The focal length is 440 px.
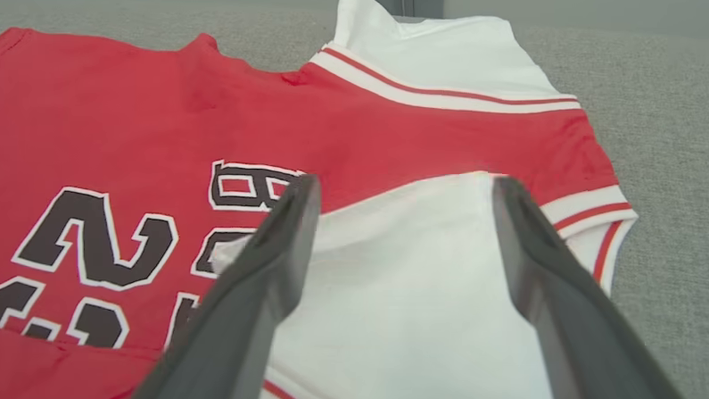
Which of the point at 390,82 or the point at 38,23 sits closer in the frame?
the point at 390,82

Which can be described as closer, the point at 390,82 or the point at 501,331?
the point at 501,331

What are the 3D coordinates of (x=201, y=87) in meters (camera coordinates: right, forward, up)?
(-0.094, 0.273, 0.069)

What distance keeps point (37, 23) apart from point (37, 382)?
29.5 centimetres

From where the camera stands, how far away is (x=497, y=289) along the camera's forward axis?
0.599ft

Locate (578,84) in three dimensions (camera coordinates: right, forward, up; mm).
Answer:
(136, 251, 69)

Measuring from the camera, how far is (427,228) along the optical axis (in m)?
0.202

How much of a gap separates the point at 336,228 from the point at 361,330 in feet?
0.157

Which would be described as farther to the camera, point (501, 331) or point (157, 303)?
point (157, 303)

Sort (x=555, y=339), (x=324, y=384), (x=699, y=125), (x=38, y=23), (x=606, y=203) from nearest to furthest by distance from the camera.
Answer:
(x=555, y=339), (x=324, y=384), (x=606, y=203), (x=699, y=125), (x=38, y=23)

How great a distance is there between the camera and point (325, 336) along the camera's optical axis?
183 millimetres

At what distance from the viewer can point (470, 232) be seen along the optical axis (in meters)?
0.197

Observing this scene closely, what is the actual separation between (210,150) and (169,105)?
0.169 ft

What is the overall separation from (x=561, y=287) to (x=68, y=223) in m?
0.239

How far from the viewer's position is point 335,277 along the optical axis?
0.198 meters

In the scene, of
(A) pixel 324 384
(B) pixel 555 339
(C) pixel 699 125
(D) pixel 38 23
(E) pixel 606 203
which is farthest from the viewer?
(D) pixel 38 23

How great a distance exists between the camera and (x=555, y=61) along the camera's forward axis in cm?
26.7

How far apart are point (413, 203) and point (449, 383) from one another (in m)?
0.077

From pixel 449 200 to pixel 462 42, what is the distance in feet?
0.452

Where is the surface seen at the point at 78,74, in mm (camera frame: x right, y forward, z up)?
(-186, 300, 84)

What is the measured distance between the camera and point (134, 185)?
24.1cm

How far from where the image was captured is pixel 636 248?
0.193 metres

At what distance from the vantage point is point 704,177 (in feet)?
0.682
